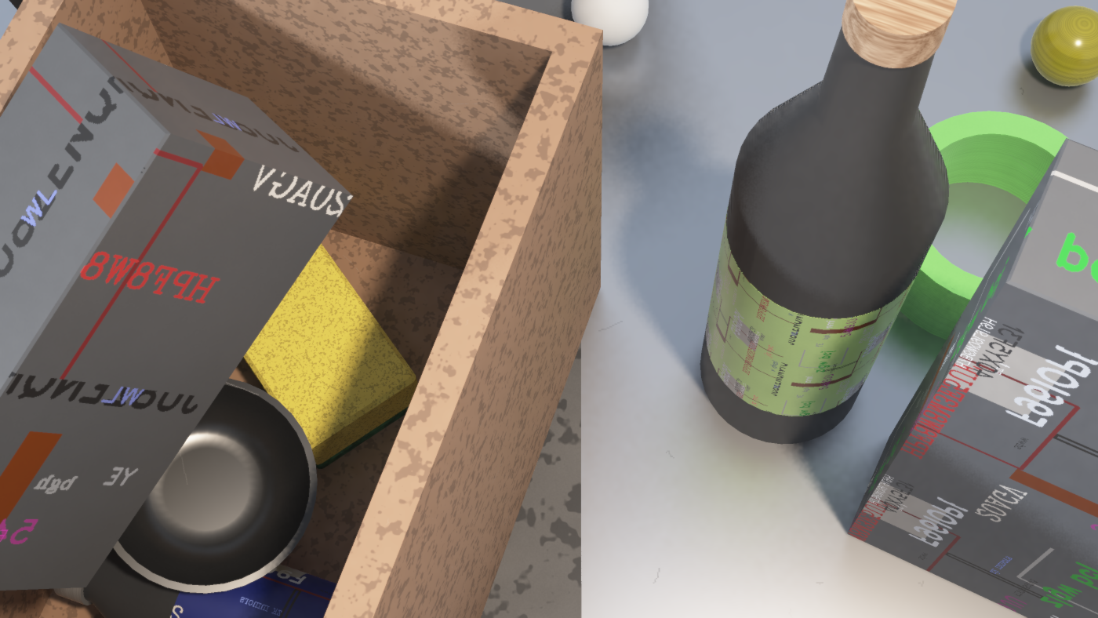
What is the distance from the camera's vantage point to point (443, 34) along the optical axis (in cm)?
52.0

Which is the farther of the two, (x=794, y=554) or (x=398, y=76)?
(x=794, y=554)

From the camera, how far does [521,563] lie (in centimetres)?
65.9

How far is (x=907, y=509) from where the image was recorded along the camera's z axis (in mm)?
596

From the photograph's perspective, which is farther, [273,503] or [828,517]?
[828,517]

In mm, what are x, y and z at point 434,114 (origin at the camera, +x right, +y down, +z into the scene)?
(-45, -77, 578)

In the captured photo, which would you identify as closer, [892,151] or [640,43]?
[892,151]

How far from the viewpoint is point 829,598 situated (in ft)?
2.130

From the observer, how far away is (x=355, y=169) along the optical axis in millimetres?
649

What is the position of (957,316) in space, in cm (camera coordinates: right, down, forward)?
(18.7, 0.3, 67.0)

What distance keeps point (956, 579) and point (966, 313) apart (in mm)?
175

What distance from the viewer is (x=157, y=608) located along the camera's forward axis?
0.598 meters

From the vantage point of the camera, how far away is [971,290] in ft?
2.143

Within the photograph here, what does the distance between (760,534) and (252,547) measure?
225 mm

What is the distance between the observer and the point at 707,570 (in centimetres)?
65.6

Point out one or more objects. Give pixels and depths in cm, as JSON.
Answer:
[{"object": "bowl", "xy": [227, 498], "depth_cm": 61.8}, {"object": "bottle", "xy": [827, 229], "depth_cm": 49.3}]

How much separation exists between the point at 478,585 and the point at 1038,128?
334 millimetres

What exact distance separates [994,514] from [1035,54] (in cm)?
28.0
